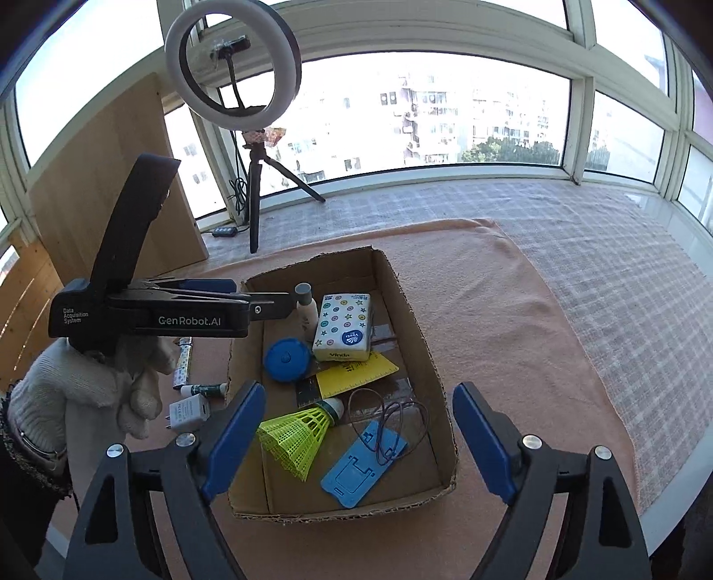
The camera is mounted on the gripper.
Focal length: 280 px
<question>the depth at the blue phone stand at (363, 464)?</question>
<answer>0.203 m.</answer>
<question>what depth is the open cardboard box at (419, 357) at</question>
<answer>0.229 m.</answer>
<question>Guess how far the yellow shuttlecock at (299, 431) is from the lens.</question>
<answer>0.198 m.</answer>
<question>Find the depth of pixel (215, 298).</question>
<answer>0.138 m.</answer>
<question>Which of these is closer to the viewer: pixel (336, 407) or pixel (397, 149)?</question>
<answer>Pixel (336, 407).</answer>
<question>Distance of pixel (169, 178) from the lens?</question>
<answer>0.114 m.</answer>
